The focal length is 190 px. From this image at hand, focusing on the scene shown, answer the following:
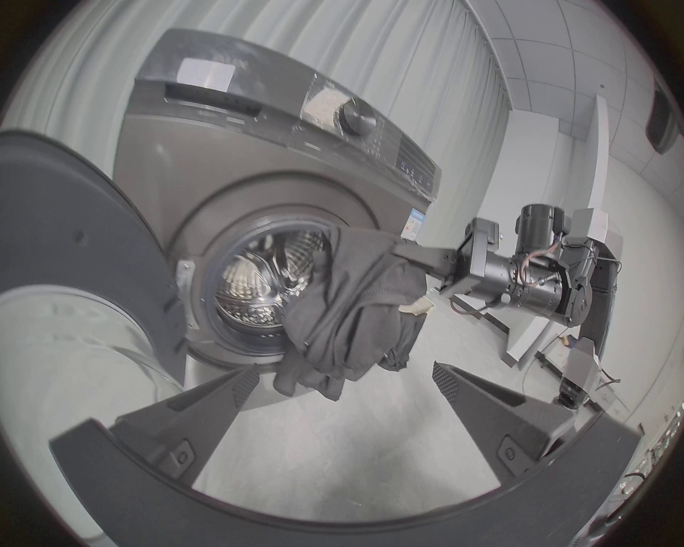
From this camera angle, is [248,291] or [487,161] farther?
[487,161]

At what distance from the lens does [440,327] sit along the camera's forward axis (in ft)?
5.084

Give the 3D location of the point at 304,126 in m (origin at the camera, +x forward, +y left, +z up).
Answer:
(0.203, 0.050, 0.195)

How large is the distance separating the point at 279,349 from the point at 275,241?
0.337 metres

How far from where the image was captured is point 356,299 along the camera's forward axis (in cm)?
20.0

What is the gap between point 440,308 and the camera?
1.957m

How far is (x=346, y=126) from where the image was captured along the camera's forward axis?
0.222m

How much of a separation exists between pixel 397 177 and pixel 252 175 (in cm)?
26.2

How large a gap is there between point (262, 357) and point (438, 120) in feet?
5.281

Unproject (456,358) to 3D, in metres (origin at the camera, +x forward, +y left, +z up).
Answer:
(1.160, -0.847, -0.636)

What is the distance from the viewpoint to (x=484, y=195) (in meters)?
1.902

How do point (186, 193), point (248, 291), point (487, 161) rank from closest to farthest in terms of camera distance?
point (186, 193)
point (248, 291)
point (487, 161)

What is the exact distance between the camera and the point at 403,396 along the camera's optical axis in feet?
2.468

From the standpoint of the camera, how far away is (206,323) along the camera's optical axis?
0.916 ft

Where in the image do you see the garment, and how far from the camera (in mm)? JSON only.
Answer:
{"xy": [350, 306], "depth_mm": 203}

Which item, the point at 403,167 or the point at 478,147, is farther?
the point at 478,147

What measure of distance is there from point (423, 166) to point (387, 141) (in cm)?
12.9

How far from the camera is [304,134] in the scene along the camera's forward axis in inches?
8.28
